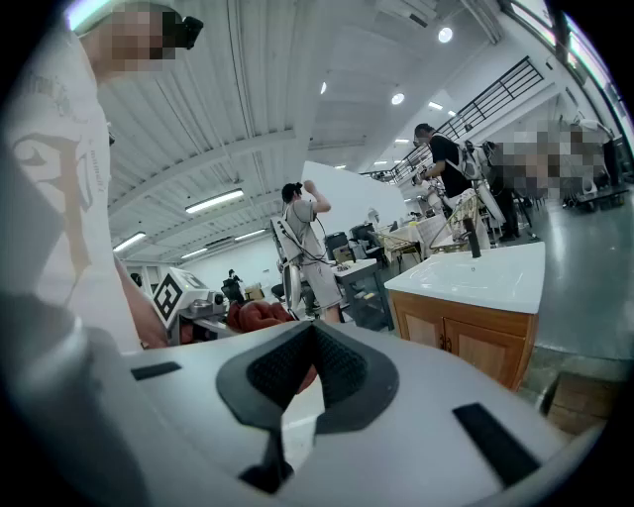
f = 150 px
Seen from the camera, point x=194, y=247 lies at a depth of 4.04 m.
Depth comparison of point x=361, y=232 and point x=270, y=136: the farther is point x=361, y=232.
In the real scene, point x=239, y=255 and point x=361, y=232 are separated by 3.59 m, point to point.
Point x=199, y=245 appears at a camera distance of 4.08 m.
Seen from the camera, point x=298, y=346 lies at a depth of 0.09 m.
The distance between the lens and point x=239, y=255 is 4.29 m.
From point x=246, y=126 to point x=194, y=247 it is 4.20 m.
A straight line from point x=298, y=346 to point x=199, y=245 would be 5.45 m long.
